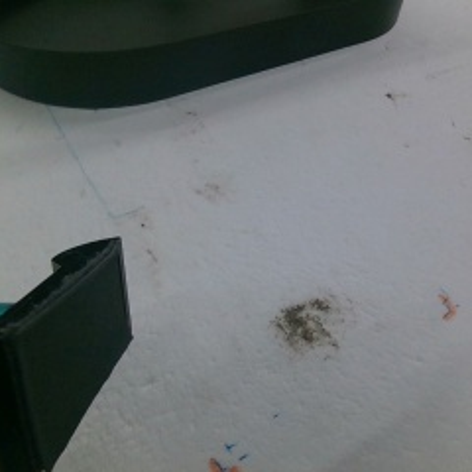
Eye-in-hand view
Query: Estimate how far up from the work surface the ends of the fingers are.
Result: 1.9 inches
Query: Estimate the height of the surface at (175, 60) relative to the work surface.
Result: 0.8 inches
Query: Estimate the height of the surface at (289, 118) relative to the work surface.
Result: 0.0 inches
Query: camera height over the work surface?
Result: 5.5 inches
